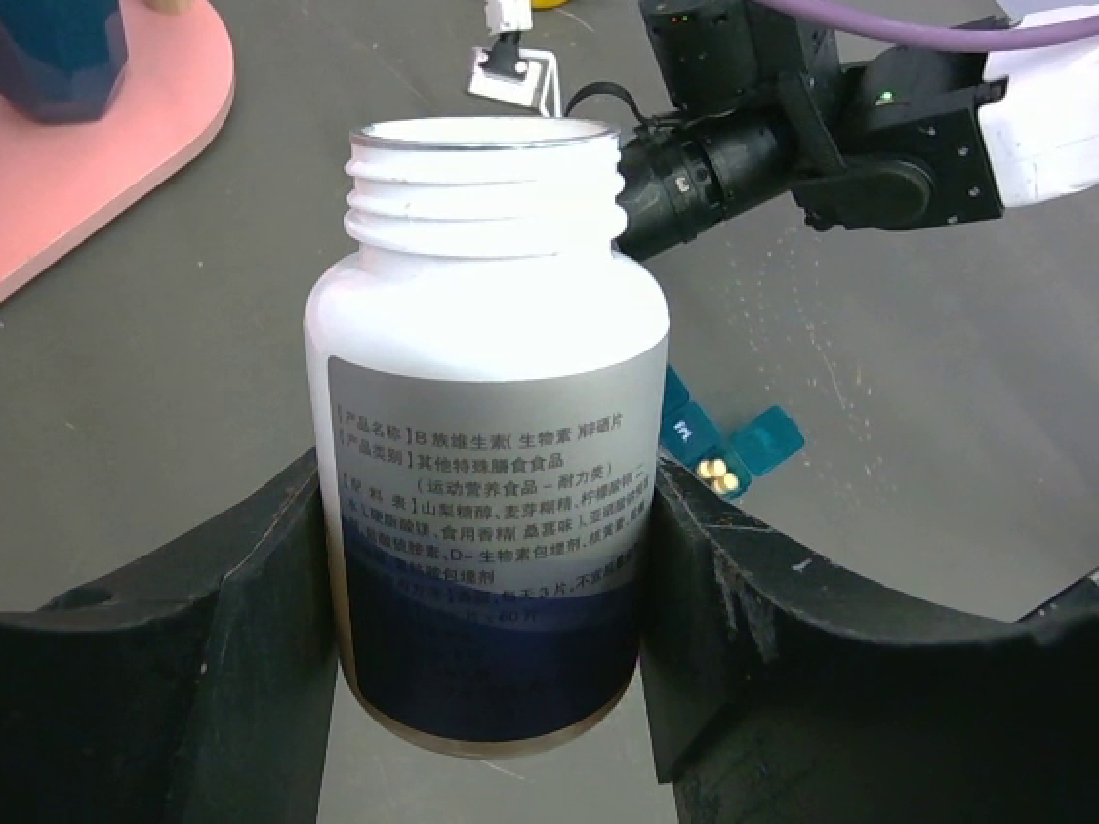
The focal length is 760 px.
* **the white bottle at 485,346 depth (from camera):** 8.6 centimeters
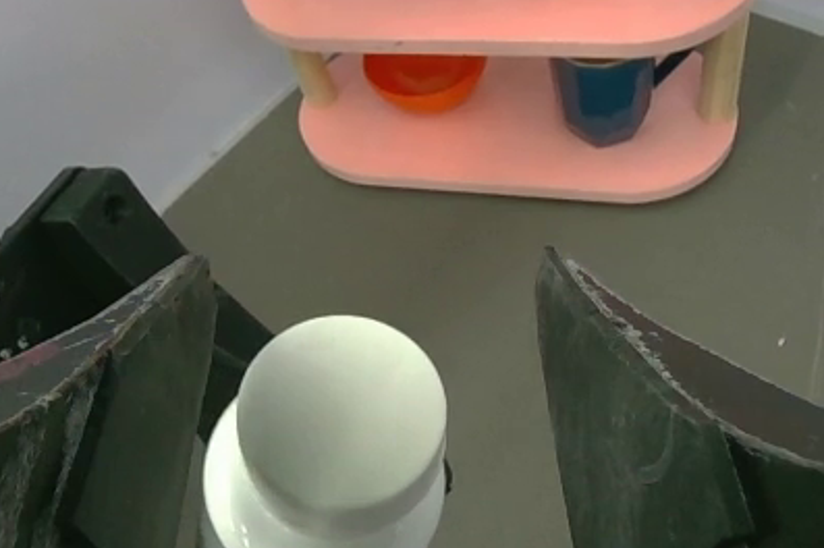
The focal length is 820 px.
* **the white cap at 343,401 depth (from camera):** 14.7 centimeters
